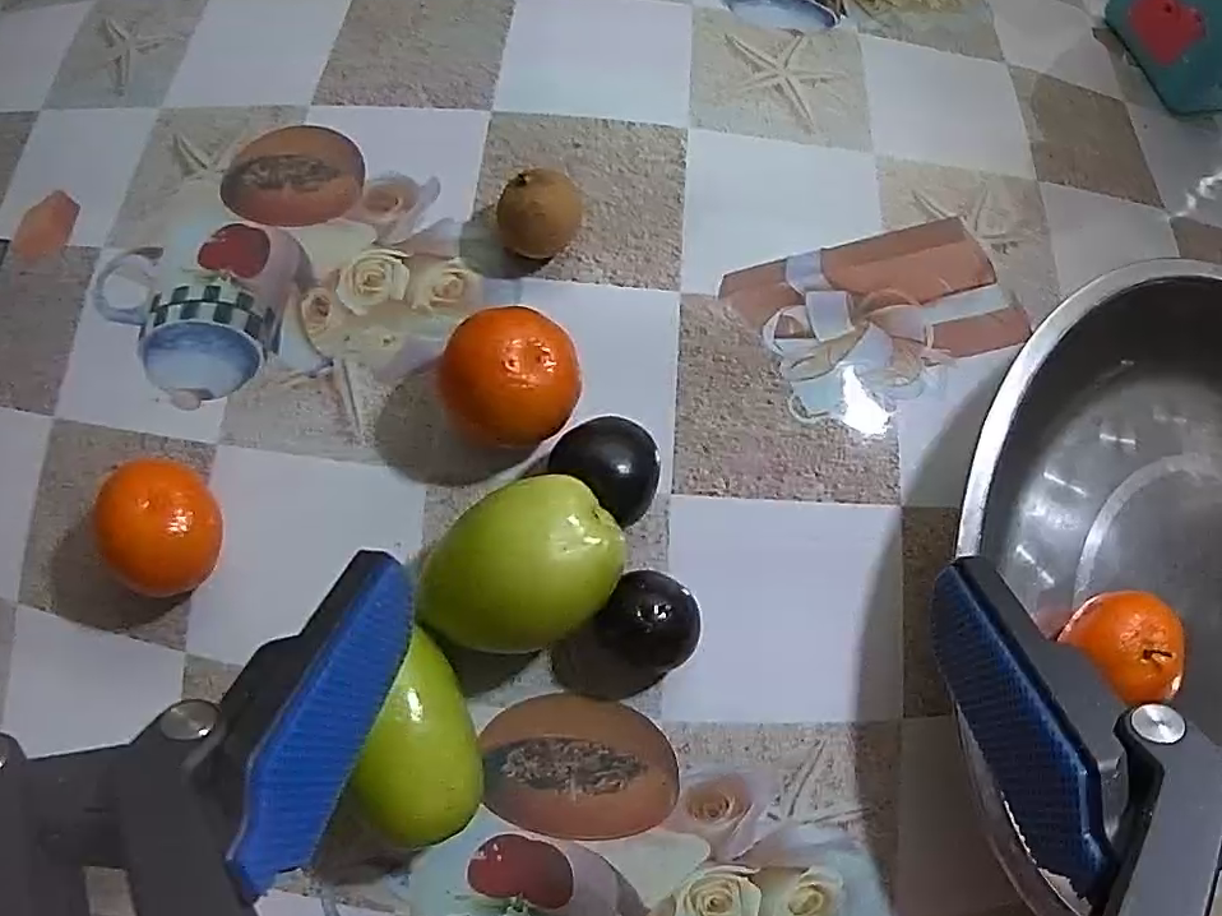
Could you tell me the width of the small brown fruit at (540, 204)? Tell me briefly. Somewhere near 2.5 cm.
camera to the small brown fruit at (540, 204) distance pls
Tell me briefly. Around 21.6 cm.
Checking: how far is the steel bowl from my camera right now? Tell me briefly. 23.5 cm from the camera.
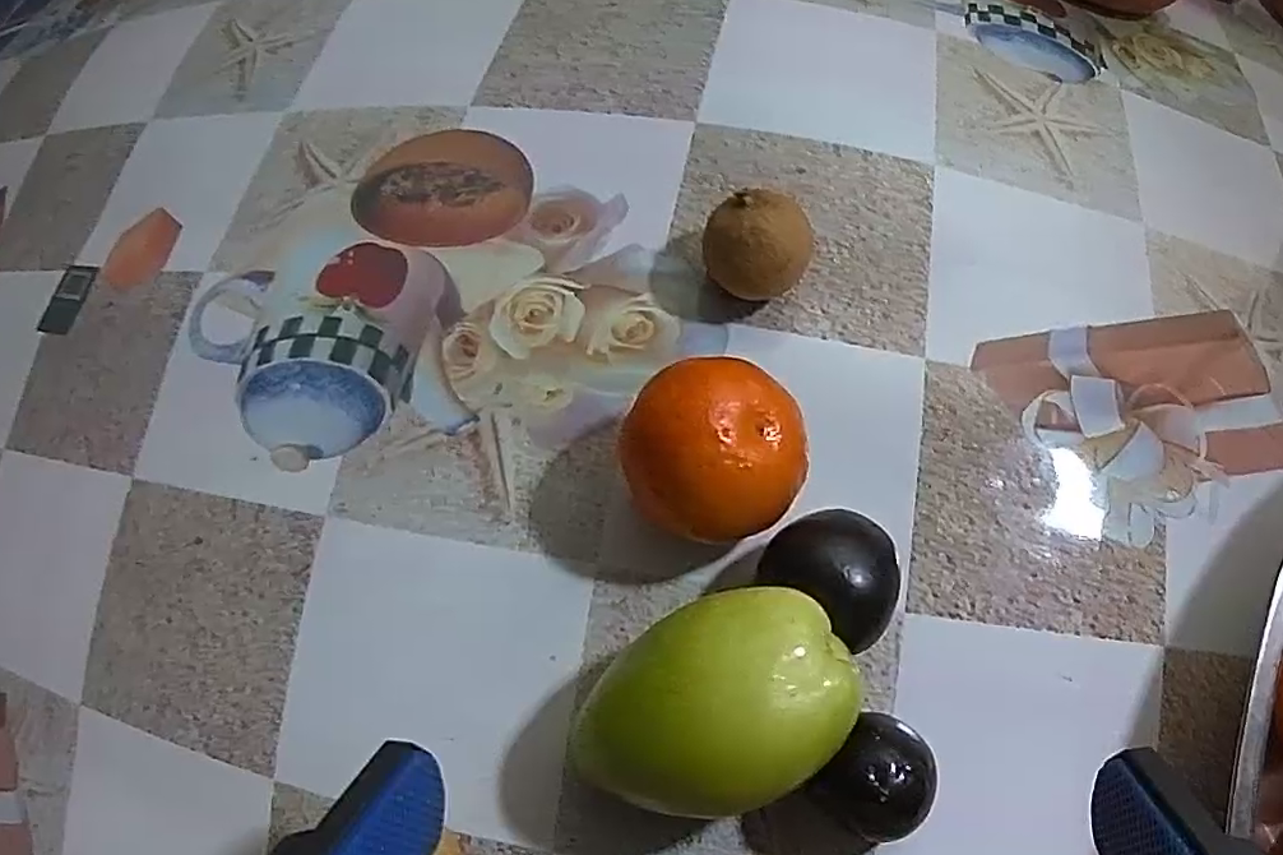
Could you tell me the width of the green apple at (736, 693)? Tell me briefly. Somewhere near 3.6 cm.
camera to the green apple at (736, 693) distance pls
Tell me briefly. Around 12.3 cm.
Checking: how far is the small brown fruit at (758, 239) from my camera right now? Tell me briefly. 16.2 cm from the camera.
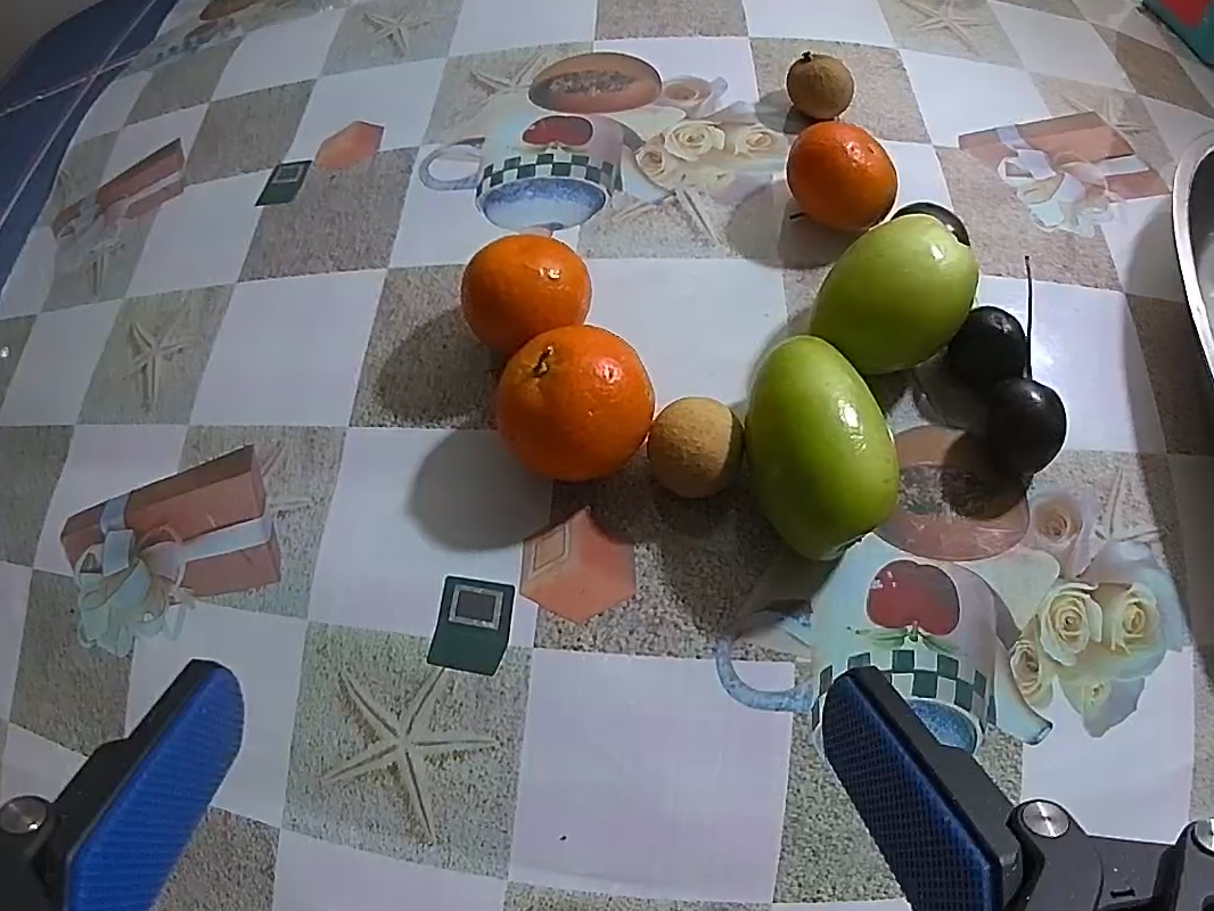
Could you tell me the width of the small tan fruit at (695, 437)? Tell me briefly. Somewhere near 2.4 cm.
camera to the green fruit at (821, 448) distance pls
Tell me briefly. Around 14.8 cm.
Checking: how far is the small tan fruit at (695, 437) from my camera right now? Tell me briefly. 16.7 cm from the camera.
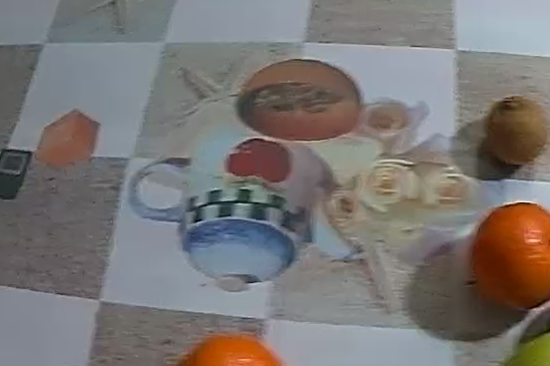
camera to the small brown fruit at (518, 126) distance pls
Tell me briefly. Around 22.2 cm.
